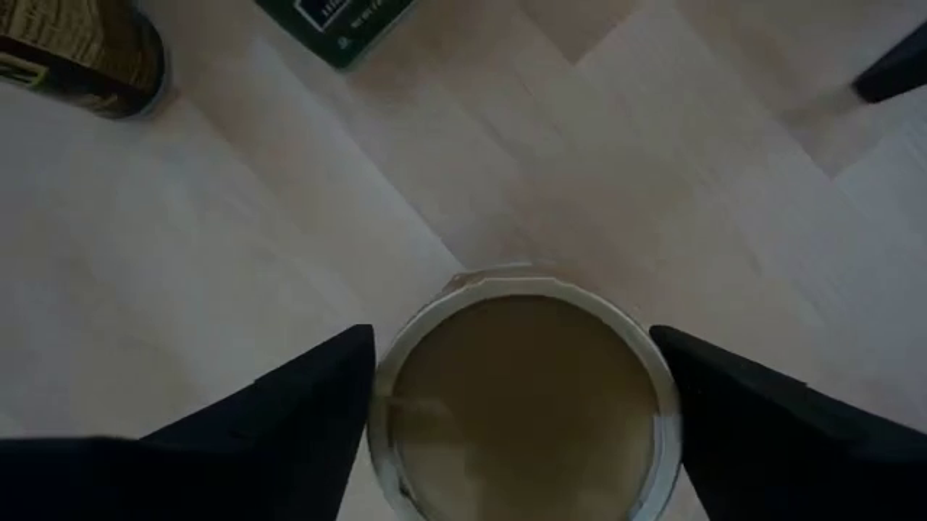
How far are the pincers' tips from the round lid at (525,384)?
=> Close to 22 mm.
